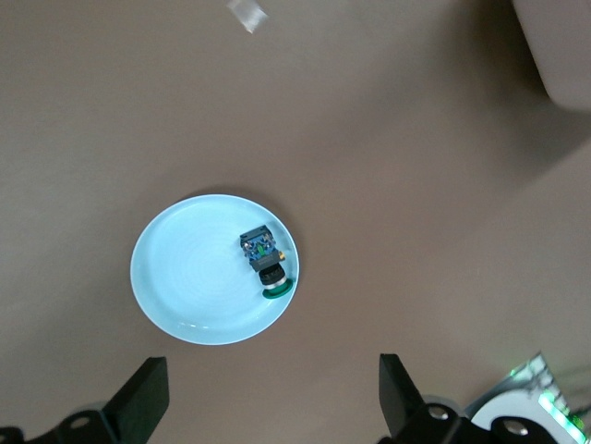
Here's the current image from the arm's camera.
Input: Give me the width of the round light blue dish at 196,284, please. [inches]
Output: Probably around 7.3 inches.
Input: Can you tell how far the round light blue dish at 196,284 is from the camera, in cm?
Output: Close to 41.8 centimeters.
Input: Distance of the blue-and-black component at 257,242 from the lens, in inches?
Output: Roughly 15.4 inches.
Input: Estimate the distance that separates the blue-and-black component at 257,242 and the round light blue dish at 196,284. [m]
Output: Best guess: 0.094 meters.
